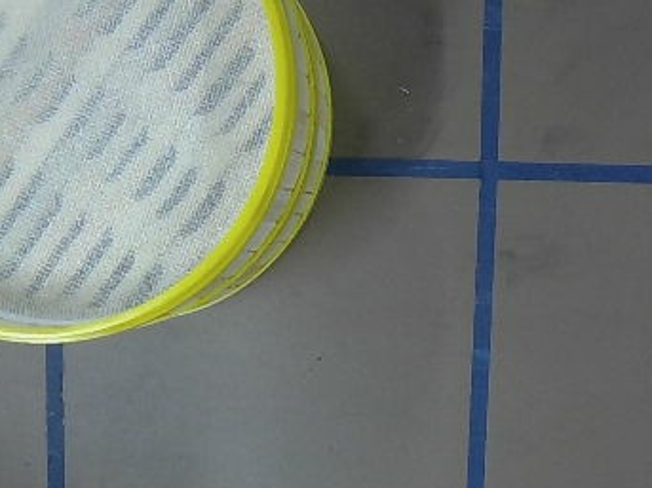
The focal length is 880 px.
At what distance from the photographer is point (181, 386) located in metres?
0.513

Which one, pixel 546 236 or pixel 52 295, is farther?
pixel 546 236

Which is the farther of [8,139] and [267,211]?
[8,139]

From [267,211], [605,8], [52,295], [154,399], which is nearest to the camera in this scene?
[267,211]

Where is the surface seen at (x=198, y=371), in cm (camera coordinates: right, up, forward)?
(-7.2, -7.3, 51.2)

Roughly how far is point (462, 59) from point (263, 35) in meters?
0.125

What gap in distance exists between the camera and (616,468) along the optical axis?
480 mm

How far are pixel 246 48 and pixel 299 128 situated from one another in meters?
0.046

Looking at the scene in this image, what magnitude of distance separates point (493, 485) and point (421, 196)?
0.560ft

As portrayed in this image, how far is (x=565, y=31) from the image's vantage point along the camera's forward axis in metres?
0.471

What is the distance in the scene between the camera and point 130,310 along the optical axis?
0.384m

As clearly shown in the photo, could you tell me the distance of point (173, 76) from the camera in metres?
0.416

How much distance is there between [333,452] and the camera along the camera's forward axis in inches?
19.80

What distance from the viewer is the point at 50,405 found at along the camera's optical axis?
52.5cm

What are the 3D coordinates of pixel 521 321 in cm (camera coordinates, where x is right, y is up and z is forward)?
(10.9, -4.4, 48.3)

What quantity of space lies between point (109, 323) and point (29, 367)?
6.44 inches

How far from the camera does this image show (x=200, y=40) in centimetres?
41.3

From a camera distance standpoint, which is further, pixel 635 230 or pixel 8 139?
pixel 635 230

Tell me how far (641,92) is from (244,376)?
10.74 inches

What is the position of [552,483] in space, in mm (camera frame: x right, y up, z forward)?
(129, -137, 486)

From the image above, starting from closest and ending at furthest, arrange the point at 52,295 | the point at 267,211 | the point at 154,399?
the point at 267,211, the point at 52,295, the point at 154,399

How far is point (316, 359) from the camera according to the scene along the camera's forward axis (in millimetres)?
501

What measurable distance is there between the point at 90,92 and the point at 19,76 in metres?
0.033
